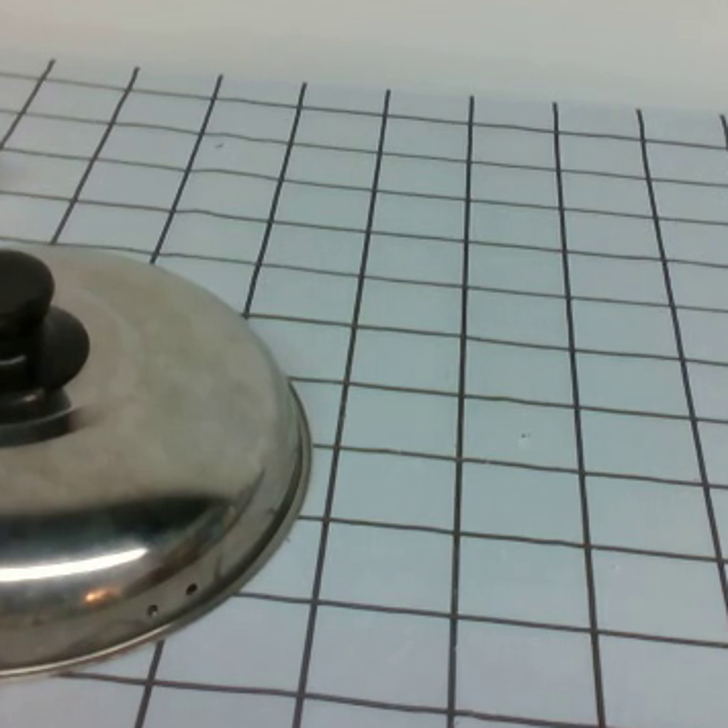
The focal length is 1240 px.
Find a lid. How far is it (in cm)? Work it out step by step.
Location: (17, 461)
Edge pixels: (18, 254), (18, 671)
Size in the image = 671 − 254 = 417 px
True size ≈ 13.8 cm
Distance from the camera = focal length × true size / size in the image = 1240 × 13.8 / 417 = 41.0 cm
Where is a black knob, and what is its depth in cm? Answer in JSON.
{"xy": [7, 348], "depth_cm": 40.9}
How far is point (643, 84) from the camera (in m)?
0.704
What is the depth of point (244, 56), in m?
0.702
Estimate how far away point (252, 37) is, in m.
0.695
